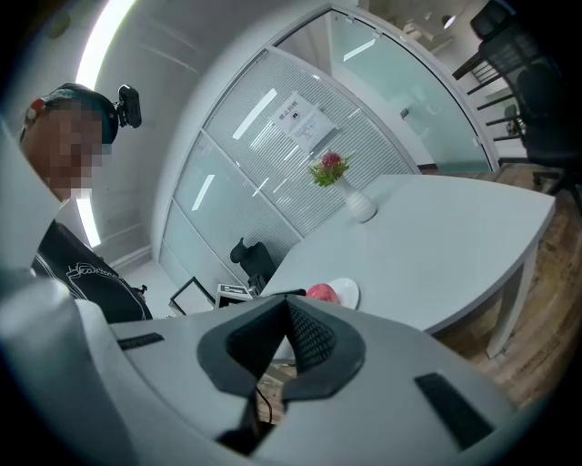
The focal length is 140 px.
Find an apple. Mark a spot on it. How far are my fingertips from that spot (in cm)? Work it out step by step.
Where the fingertips would meet: at (281, 294), depth ~ 10.7 cm
Apple: at (321, 292), depth ~ 26.7 cm
Forward = object depth - fingertip depth = 26.7 - 10.7 = 16.0 cm
Right of the fingertips ~ 7.2 cm
Down from the fingertips ~ 7.7 cm
Total distance = sqrt(forward**2 + right**2 + down**2) = sqrt(16.0**2 + 7.2**2 + 7.7**2) = 19.2 cm
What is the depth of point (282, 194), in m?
1.198
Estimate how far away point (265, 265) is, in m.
1.278
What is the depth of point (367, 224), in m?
0.485
